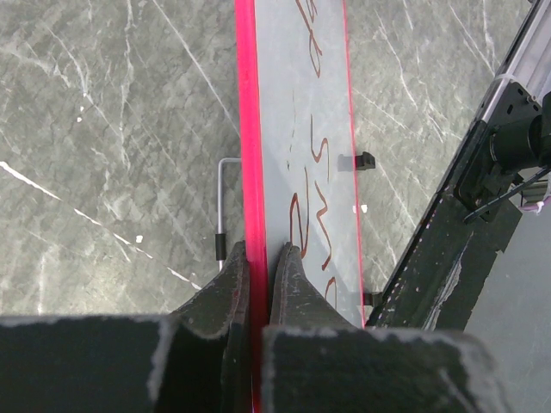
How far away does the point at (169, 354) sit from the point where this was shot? about 4.0 centimetres
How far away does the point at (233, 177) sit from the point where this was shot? about 38.2 centimetres
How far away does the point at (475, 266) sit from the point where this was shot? about 46.6 centimetres
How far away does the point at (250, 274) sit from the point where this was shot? about 11.0 centimetres
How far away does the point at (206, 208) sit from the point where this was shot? about 37.0 centimetres
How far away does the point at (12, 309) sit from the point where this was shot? about 31.5 centimetres
